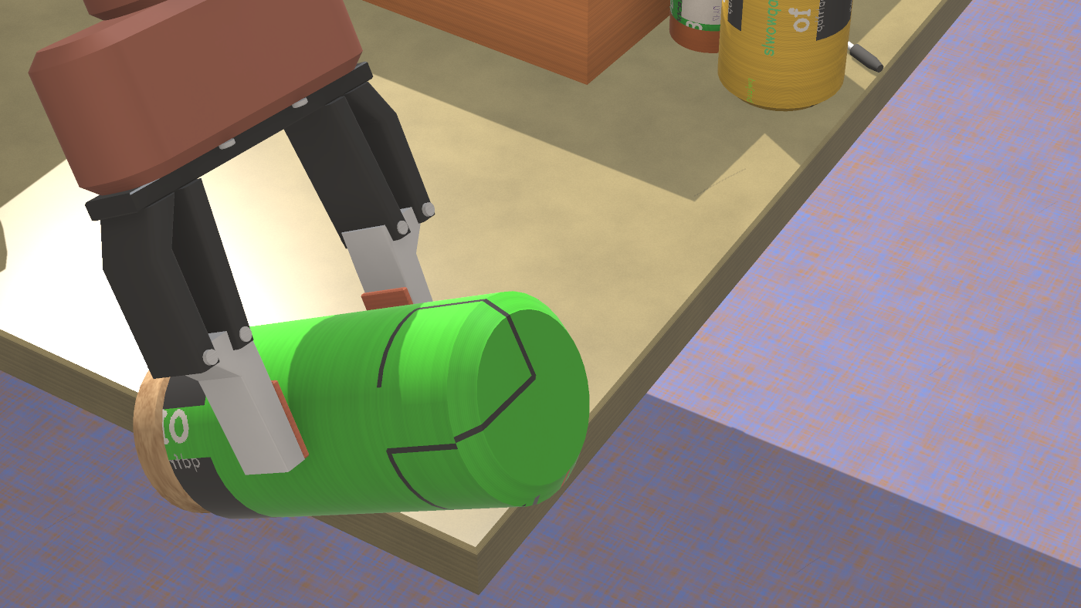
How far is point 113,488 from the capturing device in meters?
1.856

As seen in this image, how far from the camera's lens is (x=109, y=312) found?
0.940m

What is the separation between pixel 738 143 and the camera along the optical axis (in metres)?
1.042

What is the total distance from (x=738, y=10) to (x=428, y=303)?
1.643 feet

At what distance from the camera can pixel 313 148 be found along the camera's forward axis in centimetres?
61.4

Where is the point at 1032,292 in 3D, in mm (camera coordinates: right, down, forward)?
(531, -13, 2068)

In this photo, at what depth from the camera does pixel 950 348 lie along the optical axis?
2.000 meters

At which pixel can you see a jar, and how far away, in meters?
(388, 414), 0.557 meters

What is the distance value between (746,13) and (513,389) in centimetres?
52.0

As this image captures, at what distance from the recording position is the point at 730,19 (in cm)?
104.3

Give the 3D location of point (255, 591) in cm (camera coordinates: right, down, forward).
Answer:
(-26.1, 26.3, 175.5)

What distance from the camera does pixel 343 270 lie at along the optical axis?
0.963m

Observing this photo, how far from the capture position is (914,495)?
6.036ft

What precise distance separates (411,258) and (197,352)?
3.90 inches

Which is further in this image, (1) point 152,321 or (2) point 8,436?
(2) point 8,436

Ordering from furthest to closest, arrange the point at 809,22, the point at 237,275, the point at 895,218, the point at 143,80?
the point at 895,218
the point at 809,22
the point at 237,275
the point at 143,80

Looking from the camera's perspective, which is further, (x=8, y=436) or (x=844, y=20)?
(x=8, y=436)

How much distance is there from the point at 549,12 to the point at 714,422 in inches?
35.72
